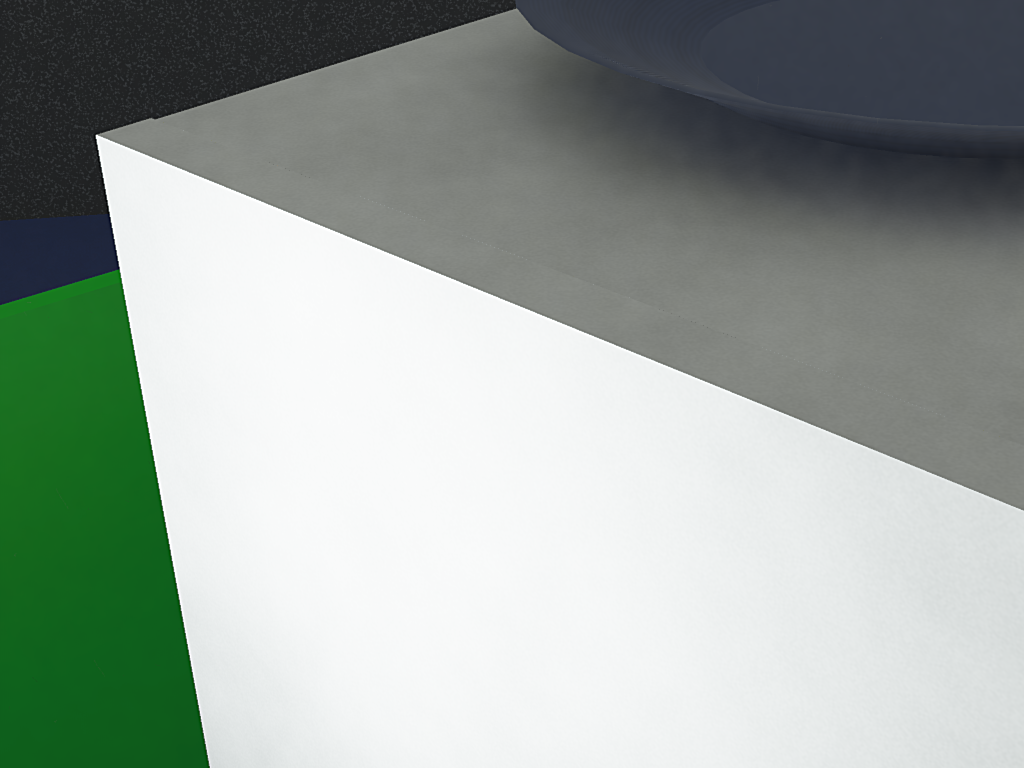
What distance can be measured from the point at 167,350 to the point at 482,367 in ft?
0.413

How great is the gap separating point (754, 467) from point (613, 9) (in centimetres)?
19.8

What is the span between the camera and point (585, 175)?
1.099ft

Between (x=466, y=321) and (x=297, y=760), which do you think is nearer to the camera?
(x=466, y=321)

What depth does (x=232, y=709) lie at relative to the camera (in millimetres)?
443

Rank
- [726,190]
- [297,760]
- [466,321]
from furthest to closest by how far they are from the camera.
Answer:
[297,760], [726,190], [466,321]

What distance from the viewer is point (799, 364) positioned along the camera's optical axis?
25.3 centimetres

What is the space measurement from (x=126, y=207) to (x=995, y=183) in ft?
0.686

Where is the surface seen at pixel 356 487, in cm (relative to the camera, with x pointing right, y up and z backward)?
(-3.6, -2.4, -34.3)

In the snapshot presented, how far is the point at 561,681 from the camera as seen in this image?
31.3cm

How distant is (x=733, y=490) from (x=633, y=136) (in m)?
0.129

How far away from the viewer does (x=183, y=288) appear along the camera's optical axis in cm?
36.6

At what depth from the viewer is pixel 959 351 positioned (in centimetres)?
25.7

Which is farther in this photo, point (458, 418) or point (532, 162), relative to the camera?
point (532, 162)

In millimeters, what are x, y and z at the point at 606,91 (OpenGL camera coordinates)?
(25, 77, -387)

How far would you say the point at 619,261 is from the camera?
0.294 m

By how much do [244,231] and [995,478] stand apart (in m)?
0.183

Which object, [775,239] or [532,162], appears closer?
[775,239]

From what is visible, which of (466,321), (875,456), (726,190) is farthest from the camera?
(726,190)

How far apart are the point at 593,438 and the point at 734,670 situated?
5.0 cm

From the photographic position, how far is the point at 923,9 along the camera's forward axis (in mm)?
430

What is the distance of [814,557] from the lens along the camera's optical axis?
24.6cm

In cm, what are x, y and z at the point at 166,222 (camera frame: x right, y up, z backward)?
(-8.4, 3.9, -36.0)
